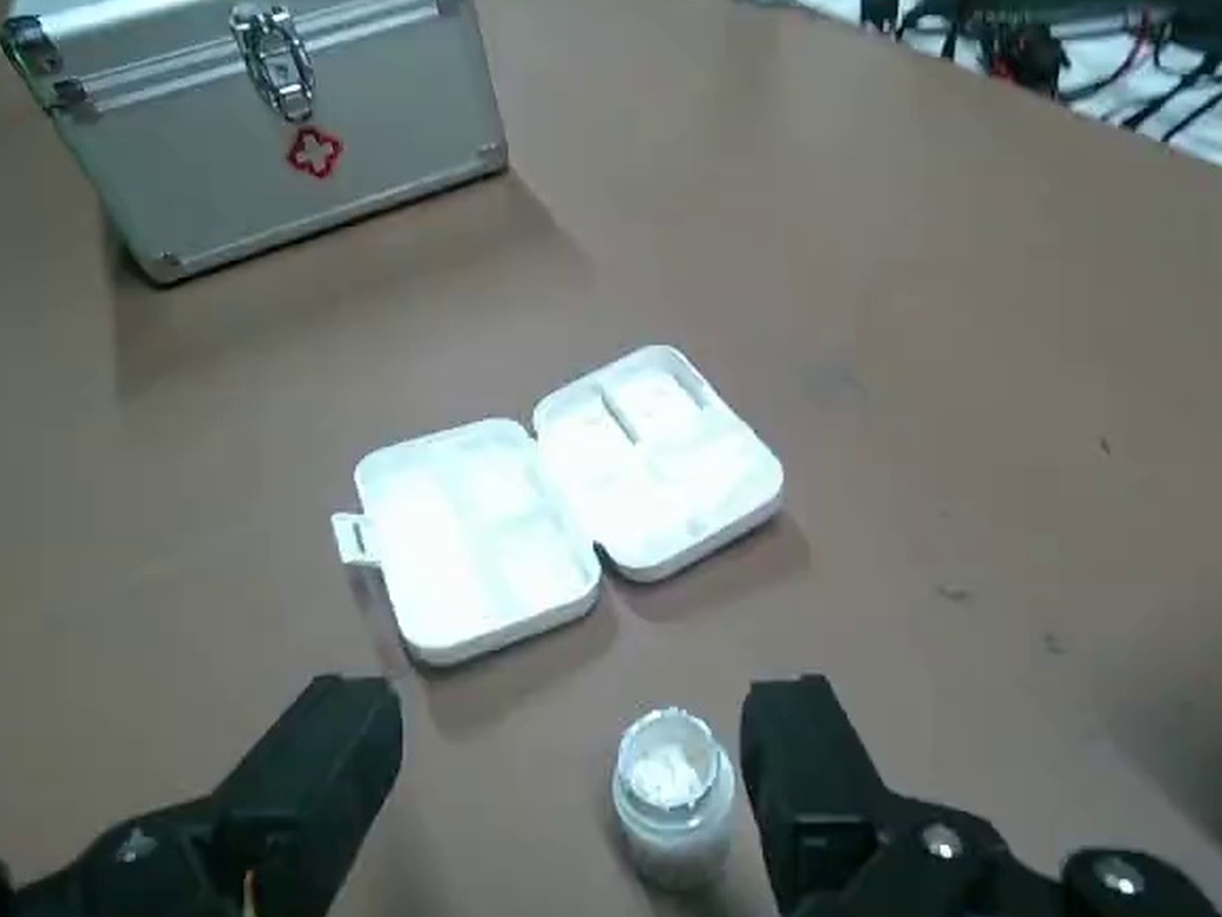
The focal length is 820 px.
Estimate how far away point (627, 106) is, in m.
0.633
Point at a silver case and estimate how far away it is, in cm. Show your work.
Pixel: (121, 39)
Opposite edges: (64, 138), (470, 3)
Span in pixels = √((470 − 64)² + (138 − 3)²) = 428 px
True span ≈ 24.0 cm
Depth = focal length × true span ÷ span in pixels = 820 × 24.0 ÷ 428 = 46.0 cm
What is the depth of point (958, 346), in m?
0.389
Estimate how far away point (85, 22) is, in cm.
41.9
